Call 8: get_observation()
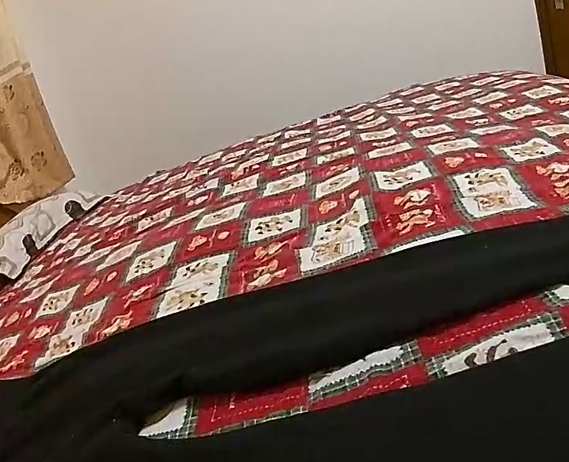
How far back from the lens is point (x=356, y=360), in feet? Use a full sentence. The range from the camera to point (x=356, y=360) is 1.1 ft.
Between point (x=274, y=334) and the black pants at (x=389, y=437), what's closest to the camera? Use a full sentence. Of point (x=274, y=334) and the black pants at (x=389, y=437), the lower depth value goes to the black pants at (x=389, y=437).
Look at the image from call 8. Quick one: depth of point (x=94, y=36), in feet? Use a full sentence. Point (x=94, y=36) is at a depth of 6.8 ft.
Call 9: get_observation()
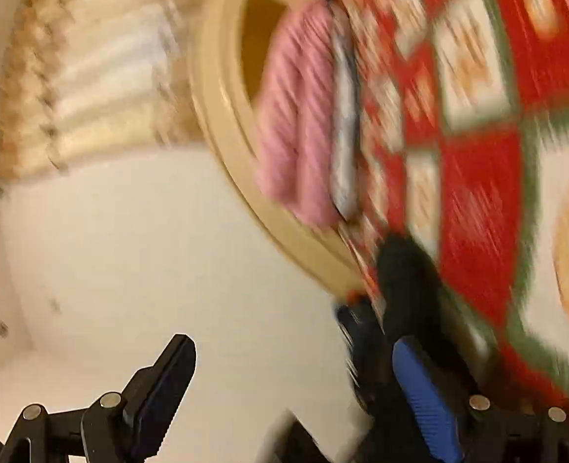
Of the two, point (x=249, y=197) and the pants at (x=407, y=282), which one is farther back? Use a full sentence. Between point (x=249, y=197) and the pants at (x=407, y=282), the greater distance from the camera belongs to point (x=249, y=197).
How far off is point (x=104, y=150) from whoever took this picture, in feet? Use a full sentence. The range from the camera to point (x=104, y=150) is 3.8 ft.
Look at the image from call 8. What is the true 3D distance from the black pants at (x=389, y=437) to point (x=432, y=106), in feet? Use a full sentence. The distance of the black pants at (x=389, y=437) from point (x=432, y=106) is about 3.6 ft.
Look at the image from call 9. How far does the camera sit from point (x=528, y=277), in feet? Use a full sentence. The distance from the camera to point (x=528, y=277) comes out to 0.3 ft.
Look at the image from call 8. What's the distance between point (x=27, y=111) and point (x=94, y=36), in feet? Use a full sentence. Between point (x=27, y=111) and point (x=94, y=36), the distance is 1.8 ft.
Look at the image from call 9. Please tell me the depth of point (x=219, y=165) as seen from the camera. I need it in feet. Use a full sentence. The distance from the camera to point (x=219, y=165) comes out to 3.5 ft.
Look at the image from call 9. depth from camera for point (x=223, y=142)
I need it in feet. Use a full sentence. Point (x=223, y=142) appears at a camera distance of 3.4 ft.
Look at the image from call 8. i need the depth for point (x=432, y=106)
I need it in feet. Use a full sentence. Point (x=432, y=106) lies at roughly 3.8 ft from the camera.
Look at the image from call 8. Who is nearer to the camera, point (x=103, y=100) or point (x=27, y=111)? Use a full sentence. Weighing point (x=103, y=100) against point (x=27, y=111) for camera distance, the nearer is point (x=27, y=111).
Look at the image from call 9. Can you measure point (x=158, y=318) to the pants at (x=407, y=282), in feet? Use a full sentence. The segment joining point (x=158, y=318) and the pants at (x=407, y=282) has a length of 4.0 ft.
